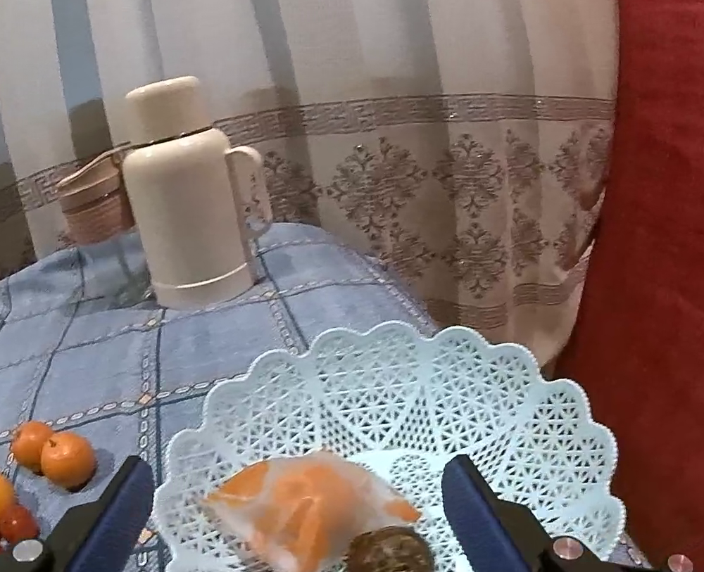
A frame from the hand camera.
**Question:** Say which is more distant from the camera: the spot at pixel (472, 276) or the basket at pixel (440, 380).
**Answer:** spot at pixel (472, 276)

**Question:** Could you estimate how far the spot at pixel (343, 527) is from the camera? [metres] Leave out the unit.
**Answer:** 0.163

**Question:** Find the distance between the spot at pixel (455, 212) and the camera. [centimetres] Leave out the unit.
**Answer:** 77.6

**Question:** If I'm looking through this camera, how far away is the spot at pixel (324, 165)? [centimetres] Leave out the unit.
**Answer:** 67.0

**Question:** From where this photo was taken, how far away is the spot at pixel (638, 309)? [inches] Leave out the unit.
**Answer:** 32.1

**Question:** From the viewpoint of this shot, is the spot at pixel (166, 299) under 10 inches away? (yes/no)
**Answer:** no

